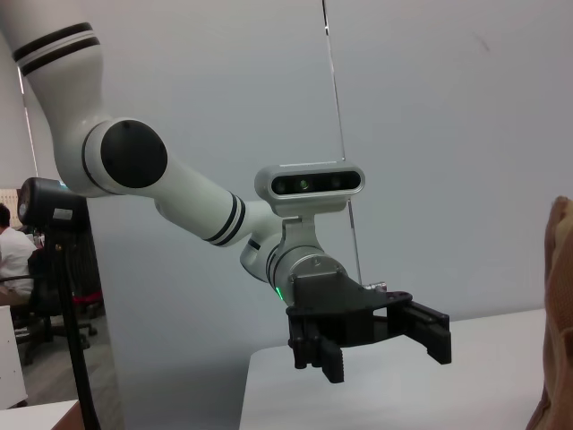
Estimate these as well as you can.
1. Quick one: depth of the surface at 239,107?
90.7 centimetres
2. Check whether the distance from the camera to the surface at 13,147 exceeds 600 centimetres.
no
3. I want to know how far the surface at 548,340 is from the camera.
37.9 centimetres
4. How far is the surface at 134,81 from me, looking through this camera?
90.3 centimetres
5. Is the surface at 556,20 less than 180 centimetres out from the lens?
yes
